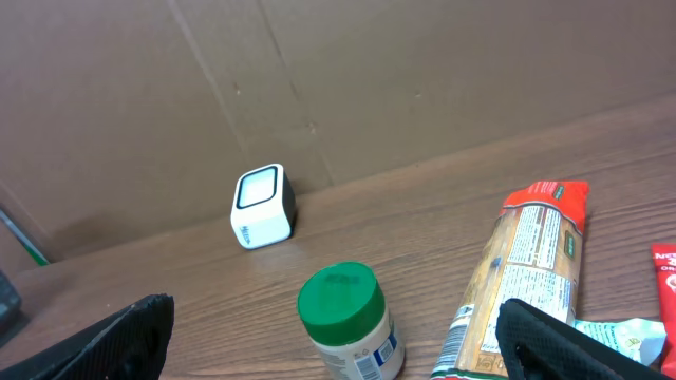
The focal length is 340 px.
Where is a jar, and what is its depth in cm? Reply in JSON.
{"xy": [343, 310], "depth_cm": 24.2}
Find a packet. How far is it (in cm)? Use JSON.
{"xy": [526, 270], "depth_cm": 25.8}
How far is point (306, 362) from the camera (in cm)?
31.6
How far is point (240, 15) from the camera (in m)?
0.540
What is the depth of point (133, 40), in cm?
58.5
